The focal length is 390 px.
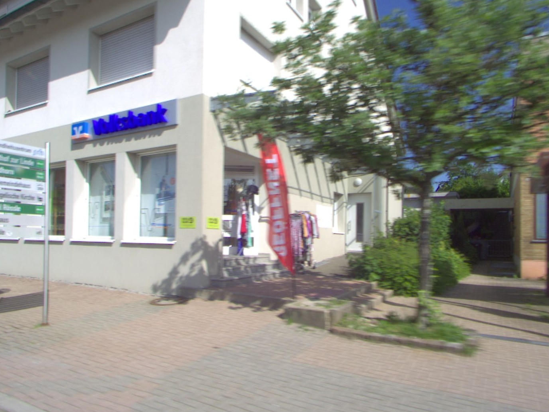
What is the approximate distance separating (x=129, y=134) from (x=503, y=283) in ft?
37.1

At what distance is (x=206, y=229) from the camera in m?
7.66

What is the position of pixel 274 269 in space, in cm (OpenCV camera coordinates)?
(-1, 158, 999)

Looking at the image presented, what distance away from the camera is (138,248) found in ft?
27.7

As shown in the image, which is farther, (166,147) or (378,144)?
(166,147)

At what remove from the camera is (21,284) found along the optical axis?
936cm

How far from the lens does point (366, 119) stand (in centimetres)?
414

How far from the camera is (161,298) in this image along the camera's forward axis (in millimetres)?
7514

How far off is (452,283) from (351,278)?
315 centimetres

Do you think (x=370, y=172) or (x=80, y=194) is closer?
(x=370, y=172)

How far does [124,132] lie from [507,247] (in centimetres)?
2331

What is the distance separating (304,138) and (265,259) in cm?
539

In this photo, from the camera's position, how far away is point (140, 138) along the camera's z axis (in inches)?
339

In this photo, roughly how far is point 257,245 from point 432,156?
6187 millimetres

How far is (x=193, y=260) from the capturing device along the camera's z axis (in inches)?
301

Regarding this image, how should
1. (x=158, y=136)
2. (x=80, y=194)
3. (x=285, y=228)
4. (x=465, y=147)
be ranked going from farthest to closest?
(x=80, y=194)
(x=158, y=136)
(x=285, y=228)
(x=465, y=147)

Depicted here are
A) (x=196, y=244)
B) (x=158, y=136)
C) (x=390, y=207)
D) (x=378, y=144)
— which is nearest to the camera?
(x=378, y=144)

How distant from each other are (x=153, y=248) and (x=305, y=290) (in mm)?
3336

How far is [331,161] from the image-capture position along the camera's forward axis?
497 centimetres

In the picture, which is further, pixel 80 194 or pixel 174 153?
pixel 80 194

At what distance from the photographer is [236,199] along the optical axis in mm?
12105

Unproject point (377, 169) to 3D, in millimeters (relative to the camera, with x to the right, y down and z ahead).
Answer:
(1320, -447, 5113)

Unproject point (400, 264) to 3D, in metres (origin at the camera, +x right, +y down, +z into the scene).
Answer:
(3.05, 1.37, 9.56)
